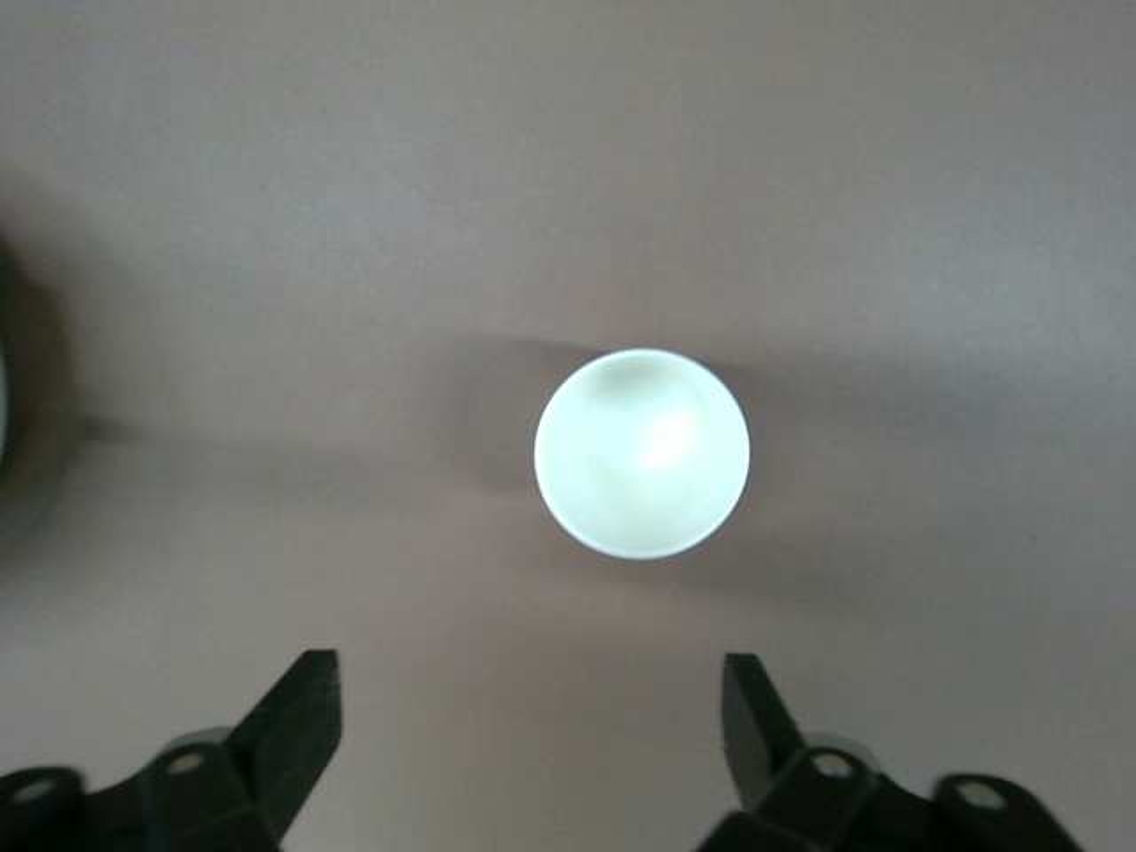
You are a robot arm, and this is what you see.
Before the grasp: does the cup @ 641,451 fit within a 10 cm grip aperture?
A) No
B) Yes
B
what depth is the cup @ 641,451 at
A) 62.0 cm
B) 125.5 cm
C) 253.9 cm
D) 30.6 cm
D
